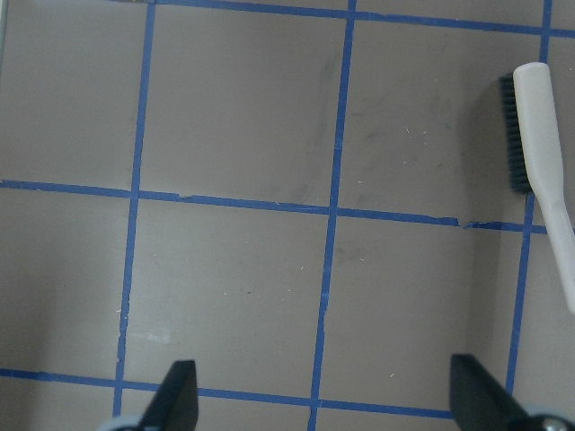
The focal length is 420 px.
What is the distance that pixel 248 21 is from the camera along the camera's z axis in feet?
1.639

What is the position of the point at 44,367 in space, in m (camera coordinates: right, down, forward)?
(-0.306, 0.189, 0.520)

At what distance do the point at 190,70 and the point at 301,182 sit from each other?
0.624 feet

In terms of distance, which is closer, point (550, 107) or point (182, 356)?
point (550, 107)

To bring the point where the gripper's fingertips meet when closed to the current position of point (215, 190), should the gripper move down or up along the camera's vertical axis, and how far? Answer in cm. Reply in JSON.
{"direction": "up", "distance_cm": 9.0}

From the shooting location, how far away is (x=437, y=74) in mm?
498

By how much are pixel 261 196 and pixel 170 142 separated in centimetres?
12.9

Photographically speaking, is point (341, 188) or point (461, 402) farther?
point (341, 188)

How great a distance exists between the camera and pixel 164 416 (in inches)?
4.38

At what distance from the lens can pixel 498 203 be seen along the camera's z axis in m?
0.502

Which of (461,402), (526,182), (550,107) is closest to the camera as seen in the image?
(461,402)

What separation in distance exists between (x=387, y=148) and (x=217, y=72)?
0.224m

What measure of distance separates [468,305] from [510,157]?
0.185 m

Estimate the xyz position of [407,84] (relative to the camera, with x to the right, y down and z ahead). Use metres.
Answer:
(0.142, -0.158, 0.499)

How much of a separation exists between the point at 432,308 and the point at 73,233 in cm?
45.0

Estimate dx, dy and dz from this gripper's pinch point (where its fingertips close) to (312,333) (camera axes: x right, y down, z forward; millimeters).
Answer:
(17, 85, 351)

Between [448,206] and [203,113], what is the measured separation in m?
0.317

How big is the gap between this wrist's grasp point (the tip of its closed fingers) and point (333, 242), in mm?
350

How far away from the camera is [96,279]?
1.688ft

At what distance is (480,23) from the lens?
0.494m

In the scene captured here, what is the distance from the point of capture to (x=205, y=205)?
0.509 m

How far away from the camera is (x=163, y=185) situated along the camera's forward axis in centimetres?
50.9

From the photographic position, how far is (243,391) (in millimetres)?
516

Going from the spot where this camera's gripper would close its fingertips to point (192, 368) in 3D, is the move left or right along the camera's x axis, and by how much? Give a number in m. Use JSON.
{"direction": "left", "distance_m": 0.045}

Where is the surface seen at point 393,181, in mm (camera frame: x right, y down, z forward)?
(126, -43, 503)

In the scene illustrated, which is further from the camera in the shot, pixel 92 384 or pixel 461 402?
pixel 92 384

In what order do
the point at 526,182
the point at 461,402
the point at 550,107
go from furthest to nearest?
the point at 526,182, the point at 550,107, the point at 461,402
